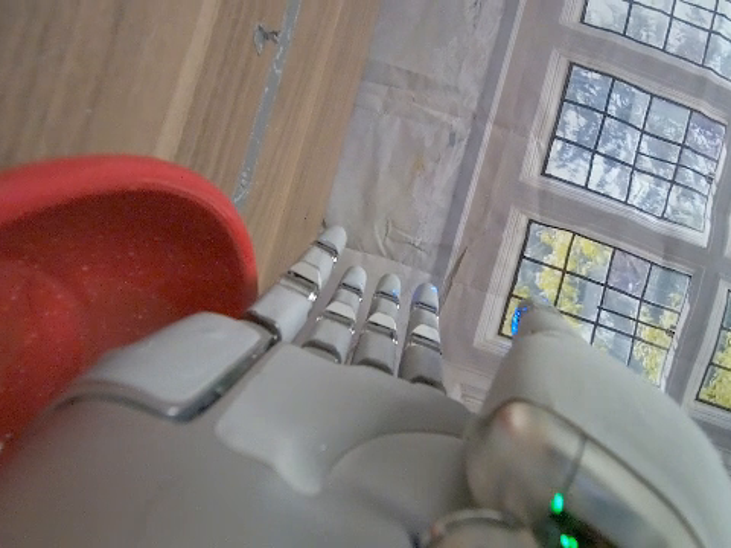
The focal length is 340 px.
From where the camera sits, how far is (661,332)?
0.47 m

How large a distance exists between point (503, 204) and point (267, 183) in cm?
34.4

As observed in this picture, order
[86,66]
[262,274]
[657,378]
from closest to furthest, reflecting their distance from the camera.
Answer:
[86,66] → [262,274] → [657,378]

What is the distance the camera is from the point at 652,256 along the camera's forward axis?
18.63 inches

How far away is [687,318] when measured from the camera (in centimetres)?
47.0

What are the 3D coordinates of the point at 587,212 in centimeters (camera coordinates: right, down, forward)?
(33.0, -8.4, 47.6)

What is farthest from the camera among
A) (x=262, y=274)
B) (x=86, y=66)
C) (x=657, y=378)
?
(x=657, y=378)

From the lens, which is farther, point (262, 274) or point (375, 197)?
point (375, 197)

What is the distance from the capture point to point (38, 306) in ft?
0.41

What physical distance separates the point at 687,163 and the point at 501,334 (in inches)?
14.99

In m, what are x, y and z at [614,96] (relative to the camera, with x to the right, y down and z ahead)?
(0.377, -0.248, 0.487)

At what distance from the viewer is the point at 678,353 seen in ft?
1.54

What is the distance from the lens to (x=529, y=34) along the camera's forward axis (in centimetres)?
50.4

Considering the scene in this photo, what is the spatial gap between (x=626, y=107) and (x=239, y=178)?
566 millimetres

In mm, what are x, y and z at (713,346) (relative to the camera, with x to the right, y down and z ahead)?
(534, 103, 468)

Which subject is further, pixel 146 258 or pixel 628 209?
pixel 628 209

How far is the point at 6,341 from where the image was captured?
4.67 inches

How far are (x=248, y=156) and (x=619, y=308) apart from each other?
1.714 feet

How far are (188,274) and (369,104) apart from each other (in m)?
0.45

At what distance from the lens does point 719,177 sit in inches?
19.01

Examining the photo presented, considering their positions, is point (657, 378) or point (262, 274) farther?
point (657, 378)

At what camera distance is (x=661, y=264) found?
18.63 inches

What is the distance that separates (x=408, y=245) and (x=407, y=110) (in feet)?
0.63
